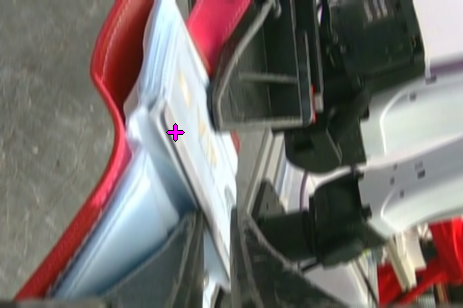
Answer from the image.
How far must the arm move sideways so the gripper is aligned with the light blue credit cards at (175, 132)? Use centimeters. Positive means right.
-1.1
